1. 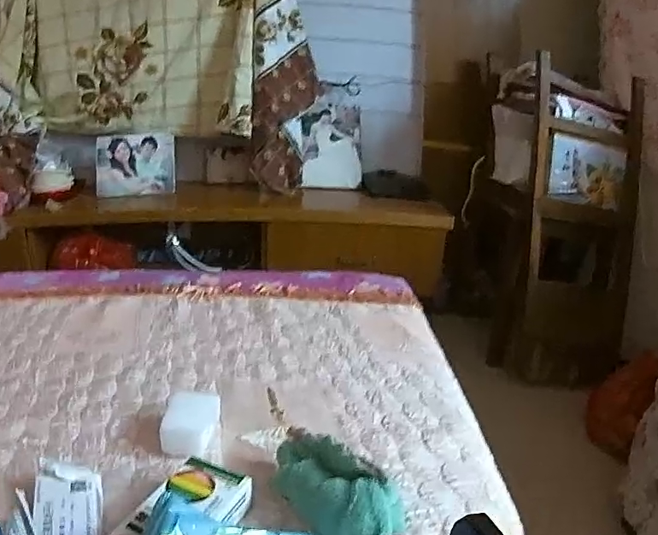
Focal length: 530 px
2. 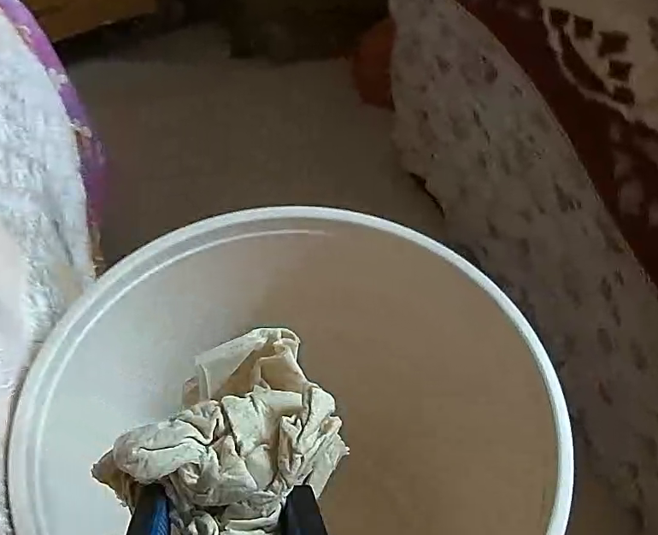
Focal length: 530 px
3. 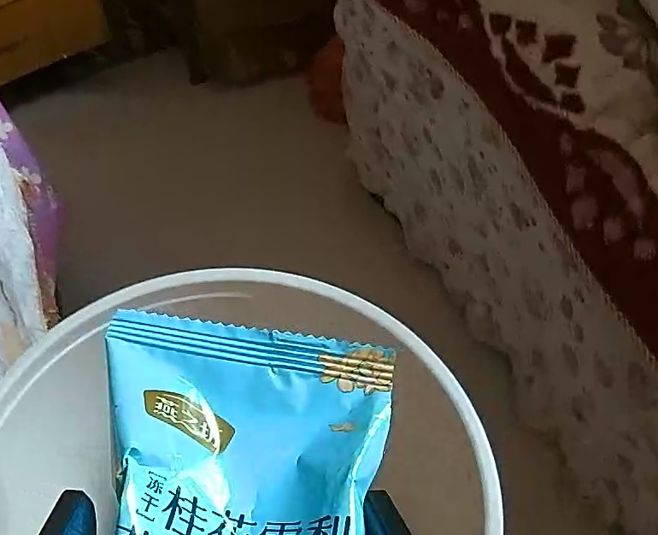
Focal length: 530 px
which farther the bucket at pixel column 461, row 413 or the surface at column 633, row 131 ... The surface at column 633, row 131
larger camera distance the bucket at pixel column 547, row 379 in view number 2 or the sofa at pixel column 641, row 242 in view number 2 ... The sofa
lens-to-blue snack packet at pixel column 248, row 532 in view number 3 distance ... 9.3 cm
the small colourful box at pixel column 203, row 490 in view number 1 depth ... 32.1 cm
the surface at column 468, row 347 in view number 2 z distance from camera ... 29.1 cm
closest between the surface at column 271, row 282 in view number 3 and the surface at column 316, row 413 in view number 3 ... The surface at column 316, row 413 in view number 3
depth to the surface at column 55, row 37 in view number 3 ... 117.1 cm
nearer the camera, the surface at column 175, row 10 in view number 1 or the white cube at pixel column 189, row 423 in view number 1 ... The white cube at pixel column 189, row 423 in view number 1
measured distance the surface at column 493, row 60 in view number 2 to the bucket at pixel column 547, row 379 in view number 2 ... 42.7 cm
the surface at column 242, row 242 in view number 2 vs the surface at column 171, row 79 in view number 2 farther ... The surface at column 171, row 79 in view number 2
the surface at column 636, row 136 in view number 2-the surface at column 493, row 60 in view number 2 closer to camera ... The surface at column 636, row 136 in view number 2
